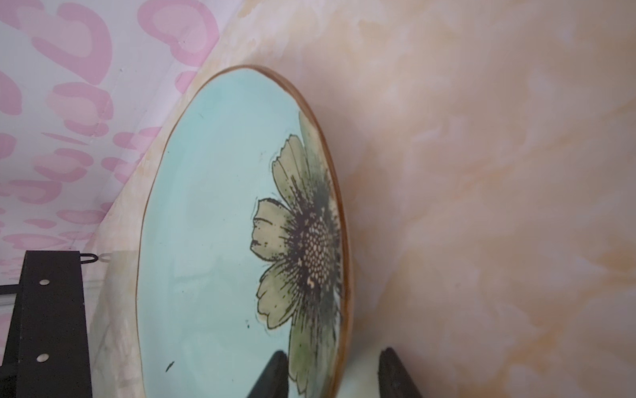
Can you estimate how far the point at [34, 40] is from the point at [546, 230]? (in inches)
Around 13.9 inches, point to point.
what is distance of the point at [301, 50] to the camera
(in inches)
Roughly 5.9 inches.
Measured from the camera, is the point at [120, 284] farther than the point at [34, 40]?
Yes
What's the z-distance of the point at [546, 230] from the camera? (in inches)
Depth: 2.8 inches.
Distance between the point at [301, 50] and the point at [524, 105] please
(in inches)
4.4 inches or so.
